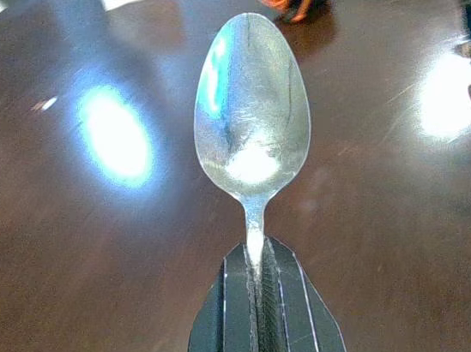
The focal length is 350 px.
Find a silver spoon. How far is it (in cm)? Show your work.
Position in the image: (251, 115)
Edges: (196, 147), (308, 147)
Size in the image = 308 − 196 = 112 px
Actual size ≈ 3.9 cm
Depth = focal length × actual size ÷ size in the image = 350 × 3.9 ÷ 112 = 12.2 cm
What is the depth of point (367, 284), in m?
0.165
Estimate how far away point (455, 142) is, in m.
0.224
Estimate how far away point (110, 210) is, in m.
0.223
